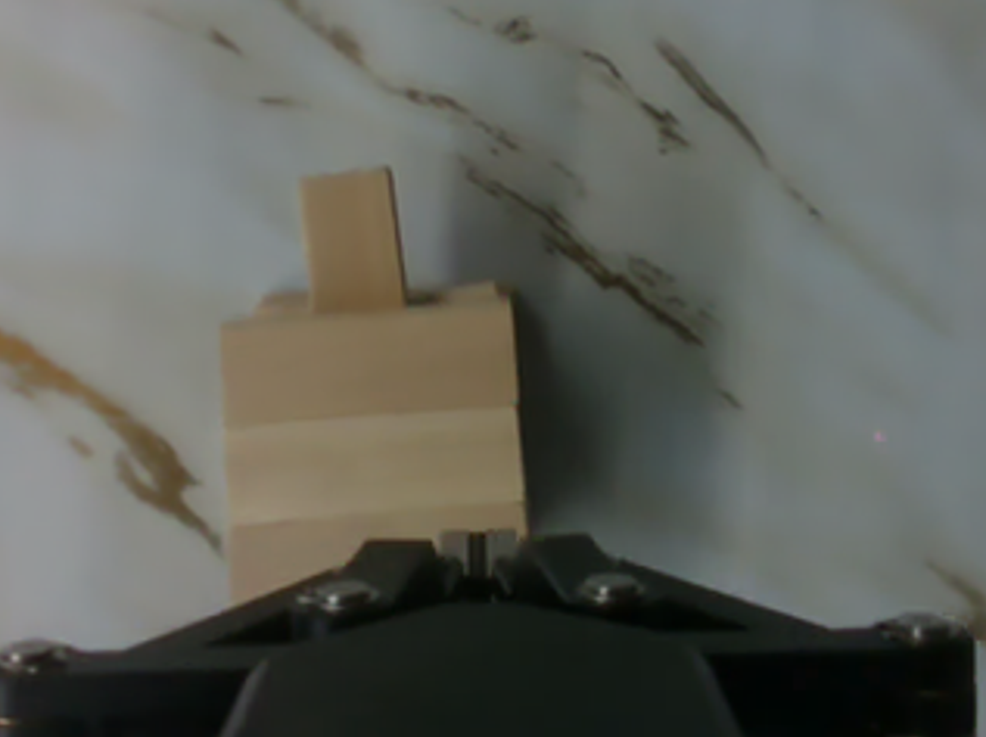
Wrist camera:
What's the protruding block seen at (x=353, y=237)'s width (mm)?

24 mm

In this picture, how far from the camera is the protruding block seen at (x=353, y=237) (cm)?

37 cm

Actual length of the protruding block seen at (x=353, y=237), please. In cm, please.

4 cm

